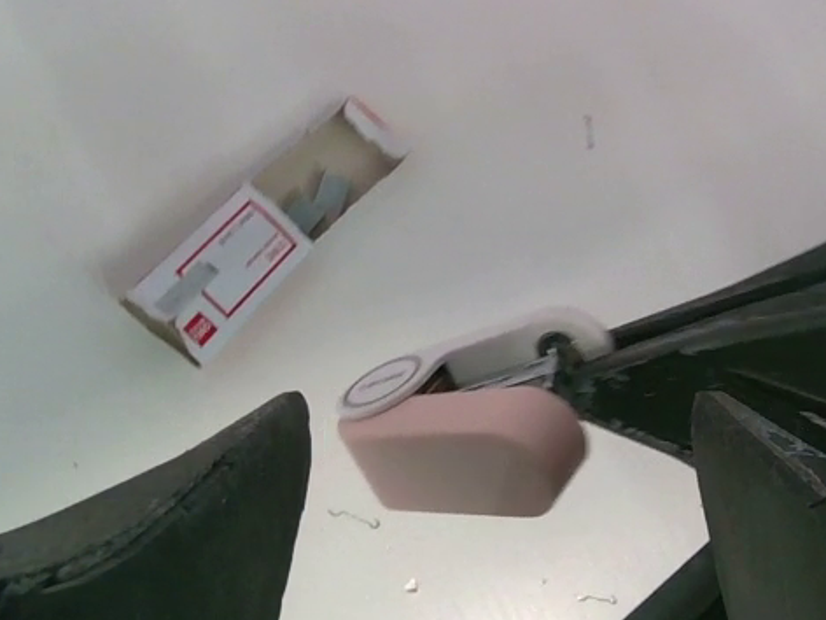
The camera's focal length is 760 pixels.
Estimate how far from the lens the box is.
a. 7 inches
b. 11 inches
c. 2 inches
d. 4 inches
b
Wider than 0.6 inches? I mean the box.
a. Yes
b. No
a
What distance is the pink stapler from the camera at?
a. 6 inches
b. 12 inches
a
